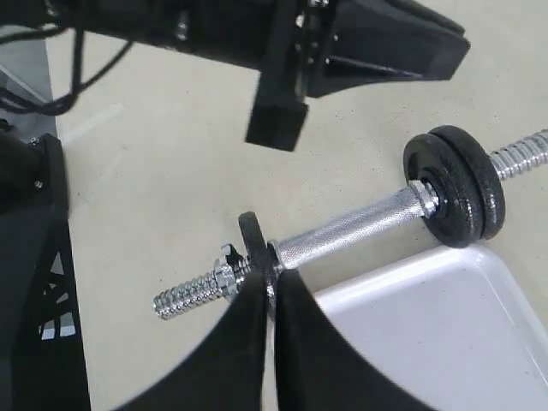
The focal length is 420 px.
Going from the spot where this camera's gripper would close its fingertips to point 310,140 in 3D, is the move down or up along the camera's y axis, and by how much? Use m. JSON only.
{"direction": "up", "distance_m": 0.083}

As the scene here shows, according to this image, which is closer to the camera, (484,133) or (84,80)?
(484,133)

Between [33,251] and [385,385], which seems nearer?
[385,385]

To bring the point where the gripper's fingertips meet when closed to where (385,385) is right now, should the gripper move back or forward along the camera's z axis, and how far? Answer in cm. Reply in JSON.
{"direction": "back", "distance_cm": 5.4}

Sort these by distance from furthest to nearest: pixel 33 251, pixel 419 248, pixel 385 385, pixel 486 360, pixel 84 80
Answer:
pixel 84 80 → pixel 33 251 → pixel 419 248 → pixel 486 360 → pixel 385 385

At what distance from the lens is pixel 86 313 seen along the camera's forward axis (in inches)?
17.60

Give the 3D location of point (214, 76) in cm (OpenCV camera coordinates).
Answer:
(-7.7, -14.6, 55.5)

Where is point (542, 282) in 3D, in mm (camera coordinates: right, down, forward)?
(209, 73, 331)

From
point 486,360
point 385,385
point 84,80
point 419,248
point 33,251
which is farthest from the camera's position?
point 84,80

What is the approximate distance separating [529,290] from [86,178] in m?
0.491

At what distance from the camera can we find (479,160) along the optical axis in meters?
0.298

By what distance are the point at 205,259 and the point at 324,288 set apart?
129 mm

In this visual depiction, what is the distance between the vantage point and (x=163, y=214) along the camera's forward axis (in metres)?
0.476

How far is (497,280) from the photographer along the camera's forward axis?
34.2cm

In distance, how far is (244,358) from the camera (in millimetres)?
74

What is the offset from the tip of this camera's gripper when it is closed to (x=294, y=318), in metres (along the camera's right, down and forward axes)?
(0.005, -0.004, -0.031)

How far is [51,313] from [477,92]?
1.697 ft

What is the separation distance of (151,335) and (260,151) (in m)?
0.220

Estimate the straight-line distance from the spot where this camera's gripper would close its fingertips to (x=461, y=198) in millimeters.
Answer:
228

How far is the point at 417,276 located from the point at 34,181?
0.410 metres

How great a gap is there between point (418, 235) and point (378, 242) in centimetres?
3.5

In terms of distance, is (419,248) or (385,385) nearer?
(385,385)

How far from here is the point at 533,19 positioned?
0.447 metres

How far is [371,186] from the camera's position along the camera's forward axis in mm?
413

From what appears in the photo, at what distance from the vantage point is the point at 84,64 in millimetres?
658

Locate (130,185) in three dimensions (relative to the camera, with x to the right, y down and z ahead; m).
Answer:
(-0.172, -0.003, 0.511)

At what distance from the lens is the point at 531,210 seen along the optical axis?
1.177 feet
